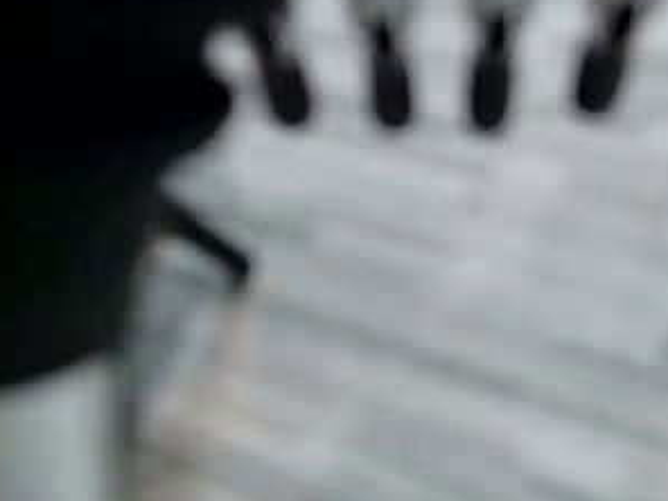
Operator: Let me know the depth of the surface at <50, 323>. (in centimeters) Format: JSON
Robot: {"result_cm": 9.7}
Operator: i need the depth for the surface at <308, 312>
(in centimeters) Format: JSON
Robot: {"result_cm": 75.2}
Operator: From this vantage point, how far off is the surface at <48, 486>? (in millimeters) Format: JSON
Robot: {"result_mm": 120}
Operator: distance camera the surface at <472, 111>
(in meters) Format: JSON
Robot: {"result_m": 0.144}
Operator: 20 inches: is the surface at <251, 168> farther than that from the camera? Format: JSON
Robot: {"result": true}
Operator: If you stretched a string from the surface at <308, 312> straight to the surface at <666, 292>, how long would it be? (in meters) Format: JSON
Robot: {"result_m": 0.356}
